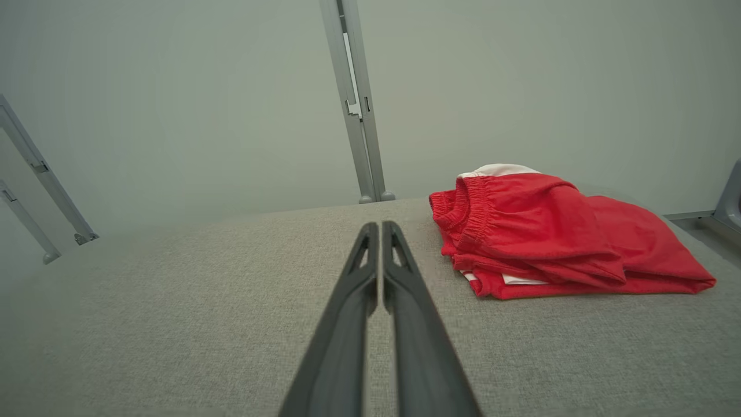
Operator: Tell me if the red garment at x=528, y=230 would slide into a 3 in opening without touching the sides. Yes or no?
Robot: no
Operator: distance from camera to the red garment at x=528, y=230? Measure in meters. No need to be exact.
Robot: 0.26
